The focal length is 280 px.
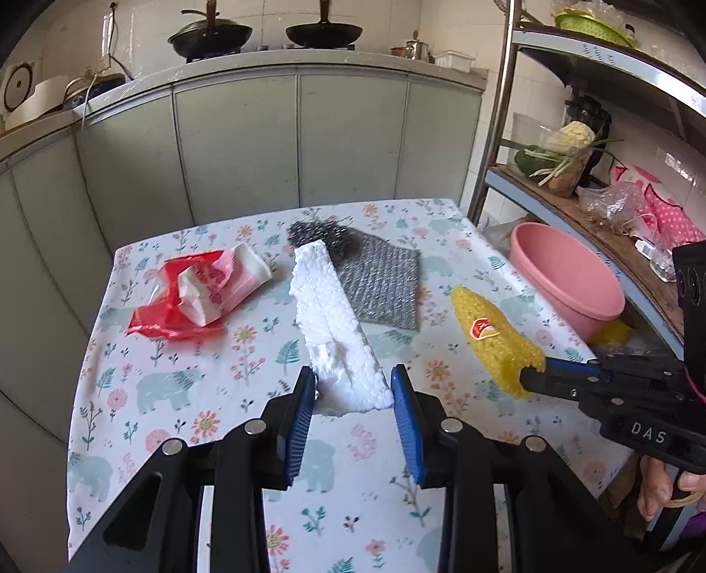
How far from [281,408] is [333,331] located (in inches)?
2.03

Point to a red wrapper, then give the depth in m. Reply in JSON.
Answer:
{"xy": [169, 316], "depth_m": 0.206}

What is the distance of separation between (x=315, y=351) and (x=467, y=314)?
0.314 feet

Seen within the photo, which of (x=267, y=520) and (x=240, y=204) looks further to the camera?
(x=240, y=204)

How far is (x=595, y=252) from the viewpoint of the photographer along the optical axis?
388 millimetres

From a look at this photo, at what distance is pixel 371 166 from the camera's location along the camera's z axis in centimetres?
101.8

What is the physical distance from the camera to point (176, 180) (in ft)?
2.493

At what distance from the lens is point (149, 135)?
2.032 ft

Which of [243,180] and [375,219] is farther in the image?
[243,180]

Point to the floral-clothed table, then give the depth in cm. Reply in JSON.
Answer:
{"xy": [246, 358], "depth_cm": 21.0}

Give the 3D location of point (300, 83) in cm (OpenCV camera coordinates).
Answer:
(-16.5, -64.8, 72.3)

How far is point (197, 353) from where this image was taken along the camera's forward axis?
0.209 metres

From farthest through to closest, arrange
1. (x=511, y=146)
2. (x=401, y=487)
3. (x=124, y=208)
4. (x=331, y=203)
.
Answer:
(x=331, y=203)
(x=124, y=208)
(x=511, y=146)
(x=401, y=487)

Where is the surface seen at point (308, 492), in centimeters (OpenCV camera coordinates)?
(-2.7, 12.3, 13.6)

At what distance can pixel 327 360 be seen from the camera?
12.1 cm

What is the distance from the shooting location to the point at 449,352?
0.749ft

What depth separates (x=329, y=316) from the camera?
0.138m

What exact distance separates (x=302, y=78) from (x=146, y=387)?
91.8cm

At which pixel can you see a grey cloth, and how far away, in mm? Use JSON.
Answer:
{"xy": [384, 285], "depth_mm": 278}
